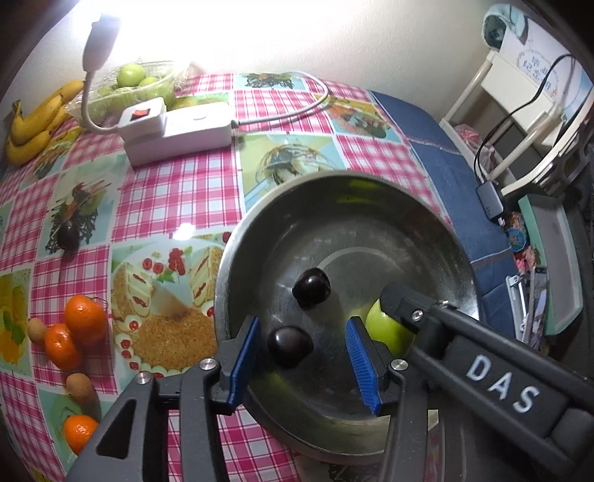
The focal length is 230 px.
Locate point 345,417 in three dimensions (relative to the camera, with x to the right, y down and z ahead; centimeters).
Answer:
(3.3, 11.5, 13.6)

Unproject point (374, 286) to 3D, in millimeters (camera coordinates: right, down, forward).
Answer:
(62, 21, 185)

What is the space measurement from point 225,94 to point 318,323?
1.043 feet

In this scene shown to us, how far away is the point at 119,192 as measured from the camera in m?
0.159

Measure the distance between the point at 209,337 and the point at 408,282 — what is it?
0.570ft

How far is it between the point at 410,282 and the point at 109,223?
281 mm

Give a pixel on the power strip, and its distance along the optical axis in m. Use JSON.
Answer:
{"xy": [178, 134], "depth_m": 0.166}

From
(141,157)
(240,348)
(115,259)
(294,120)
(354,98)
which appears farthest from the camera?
(354,98)

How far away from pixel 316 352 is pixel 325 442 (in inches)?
2.57

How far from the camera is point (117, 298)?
0.130 metres

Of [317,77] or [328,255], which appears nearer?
[328,255]

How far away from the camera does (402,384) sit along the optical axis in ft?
0.208

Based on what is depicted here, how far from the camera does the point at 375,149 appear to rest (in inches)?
10.26

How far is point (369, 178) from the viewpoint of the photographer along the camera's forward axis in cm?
18.6

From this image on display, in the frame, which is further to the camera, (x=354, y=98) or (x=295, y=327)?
(x=354, y=98)

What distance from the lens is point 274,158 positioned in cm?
21.3

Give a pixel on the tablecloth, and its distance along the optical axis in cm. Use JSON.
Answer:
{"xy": [167, 193], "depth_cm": 17.2}

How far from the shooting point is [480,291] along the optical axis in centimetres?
21.8

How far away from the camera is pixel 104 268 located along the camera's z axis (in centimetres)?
13.4
